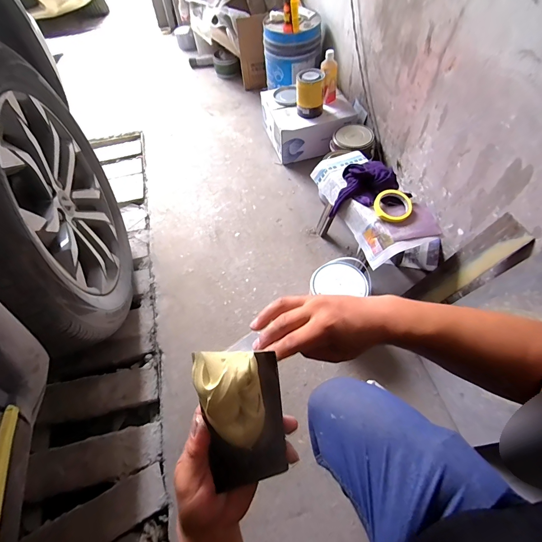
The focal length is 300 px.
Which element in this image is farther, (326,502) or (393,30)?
(393,30)

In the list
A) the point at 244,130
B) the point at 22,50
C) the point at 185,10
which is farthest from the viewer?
the point at 185,10

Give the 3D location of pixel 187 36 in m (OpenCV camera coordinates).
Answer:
(-0.546, -1.539, 1.972)

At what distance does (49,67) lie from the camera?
0.865 m

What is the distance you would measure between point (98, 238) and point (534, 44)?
43.63 inches

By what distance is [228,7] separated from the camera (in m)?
1.536

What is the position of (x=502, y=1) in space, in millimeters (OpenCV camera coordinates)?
(464, -540, 602)

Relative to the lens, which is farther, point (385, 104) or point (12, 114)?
point (385, 104)

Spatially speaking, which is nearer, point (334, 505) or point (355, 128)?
point (334, 505)

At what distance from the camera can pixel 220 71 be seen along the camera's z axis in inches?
71.09

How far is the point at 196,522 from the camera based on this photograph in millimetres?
266

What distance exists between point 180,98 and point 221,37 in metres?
0.378

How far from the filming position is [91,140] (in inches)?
59.69

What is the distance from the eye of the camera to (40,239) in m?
0.597

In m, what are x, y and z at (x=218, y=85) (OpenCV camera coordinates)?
(-0.311, -1.095, 1.776)

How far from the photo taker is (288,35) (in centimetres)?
131.4

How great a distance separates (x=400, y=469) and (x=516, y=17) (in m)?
0.851

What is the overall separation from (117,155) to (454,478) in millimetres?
1643

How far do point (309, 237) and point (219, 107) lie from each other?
1.021 m

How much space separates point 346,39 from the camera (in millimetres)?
1232

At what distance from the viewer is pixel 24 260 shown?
0.516 metres

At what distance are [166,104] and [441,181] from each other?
1508 millimetres

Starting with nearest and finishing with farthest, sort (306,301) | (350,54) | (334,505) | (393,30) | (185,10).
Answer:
(306,301), (334,505), (393,30), (350,54), (185,10)
